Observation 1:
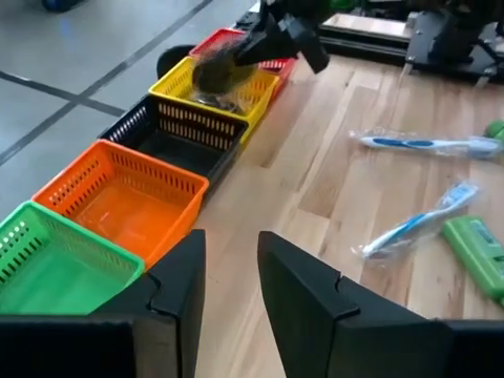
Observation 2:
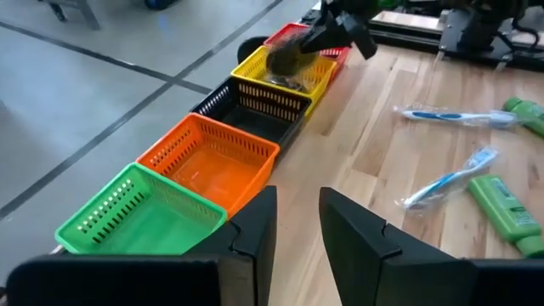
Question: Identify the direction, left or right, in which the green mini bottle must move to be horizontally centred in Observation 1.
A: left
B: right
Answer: A: left

